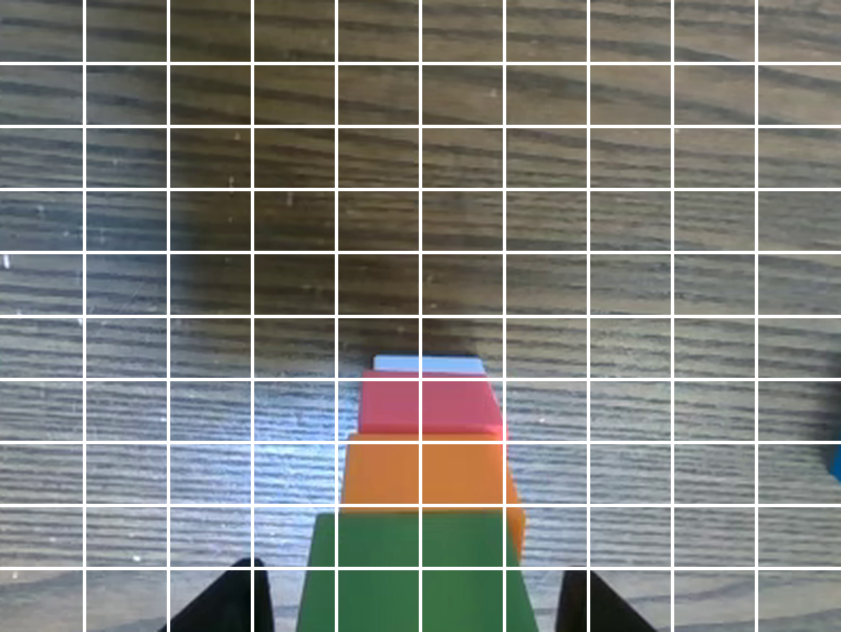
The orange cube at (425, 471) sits 105 mm from the camera.
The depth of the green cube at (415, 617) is 76 mm.
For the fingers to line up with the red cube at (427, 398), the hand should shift 2 mm right.
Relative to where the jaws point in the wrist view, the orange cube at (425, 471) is 13 mm up.
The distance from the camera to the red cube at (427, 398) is 132 mm.
